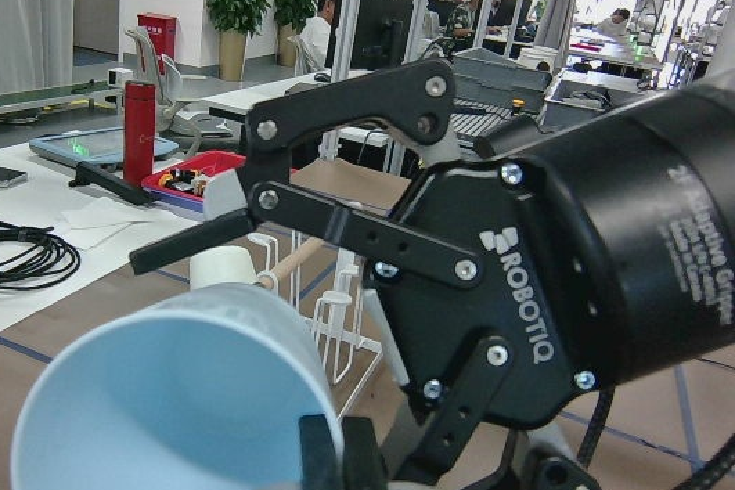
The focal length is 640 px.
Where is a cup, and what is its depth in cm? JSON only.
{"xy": [216, 265], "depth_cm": 59.0}
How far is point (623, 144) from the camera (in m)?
0.17
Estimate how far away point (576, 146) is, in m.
0.18
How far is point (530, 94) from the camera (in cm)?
234.2
